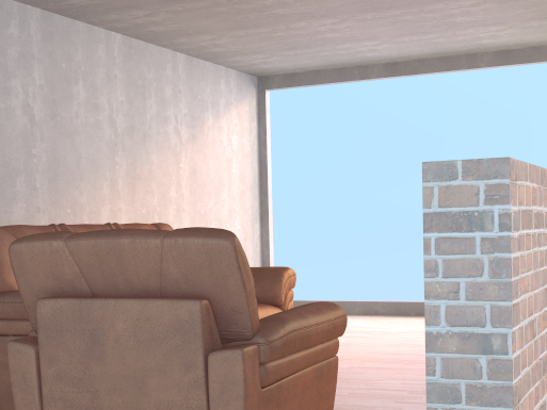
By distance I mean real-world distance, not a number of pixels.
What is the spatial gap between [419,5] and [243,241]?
11.0ft

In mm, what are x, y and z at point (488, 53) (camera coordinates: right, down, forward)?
(1984, -1391, 9048)

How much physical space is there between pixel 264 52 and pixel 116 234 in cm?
584

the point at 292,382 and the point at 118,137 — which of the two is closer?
the point at 292,382

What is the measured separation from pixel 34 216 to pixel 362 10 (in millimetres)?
2799

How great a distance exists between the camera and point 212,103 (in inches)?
354

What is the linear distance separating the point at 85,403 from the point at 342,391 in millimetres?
2403

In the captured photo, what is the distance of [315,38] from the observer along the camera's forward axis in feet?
26.5

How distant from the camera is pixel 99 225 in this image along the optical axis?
5.56 m

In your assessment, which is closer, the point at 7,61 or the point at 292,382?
the point at 292,382

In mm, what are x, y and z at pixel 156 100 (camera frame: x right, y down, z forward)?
(-992, -879, 8008)

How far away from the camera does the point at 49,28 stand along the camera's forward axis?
6669 mm

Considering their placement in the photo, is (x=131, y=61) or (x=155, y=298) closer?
(x=155, y=298)

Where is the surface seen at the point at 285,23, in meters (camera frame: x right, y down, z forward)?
(0.08, -1.39, 7.43)

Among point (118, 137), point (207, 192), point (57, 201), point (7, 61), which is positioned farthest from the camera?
point (207, 192)

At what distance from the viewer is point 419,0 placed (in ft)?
22.5

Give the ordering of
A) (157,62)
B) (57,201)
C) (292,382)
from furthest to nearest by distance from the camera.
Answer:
(157,62) → (57,201) → (292,382)

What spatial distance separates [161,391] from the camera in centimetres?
289

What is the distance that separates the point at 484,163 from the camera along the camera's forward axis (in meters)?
2.21

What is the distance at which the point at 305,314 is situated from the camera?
3.24m

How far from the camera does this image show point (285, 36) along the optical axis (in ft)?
26.0

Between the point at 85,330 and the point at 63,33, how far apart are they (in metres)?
4.27

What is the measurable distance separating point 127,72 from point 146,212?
3.74 feet
